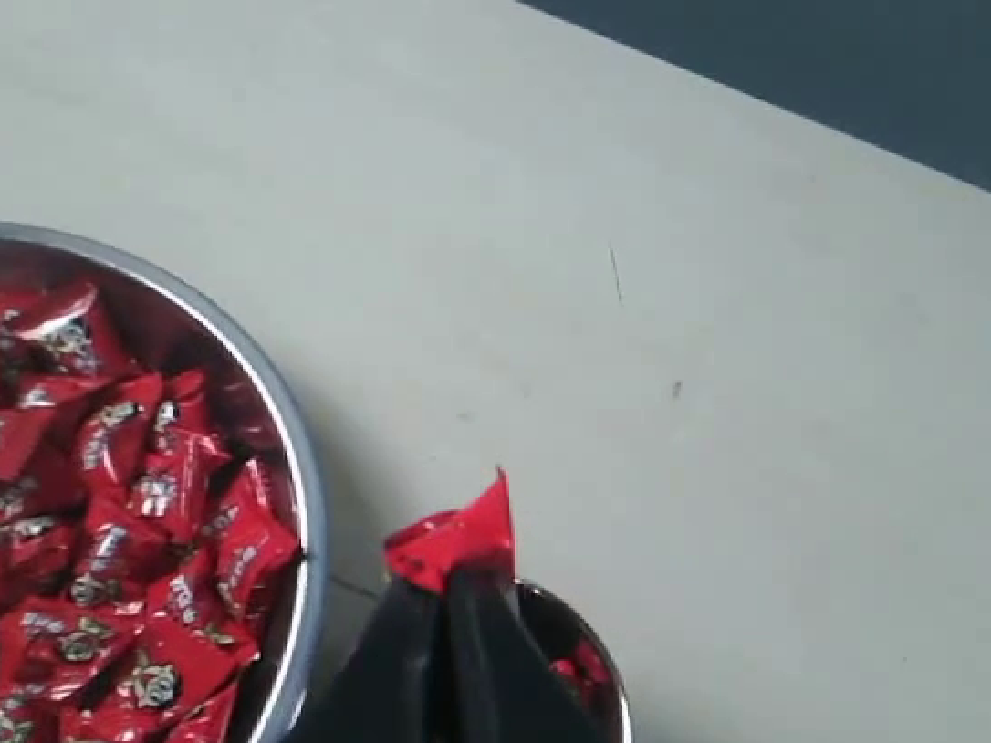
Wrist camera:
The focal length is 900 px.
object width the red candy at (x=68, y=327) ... 2 cm.
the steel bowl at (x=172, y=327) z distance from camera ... 29 cm.
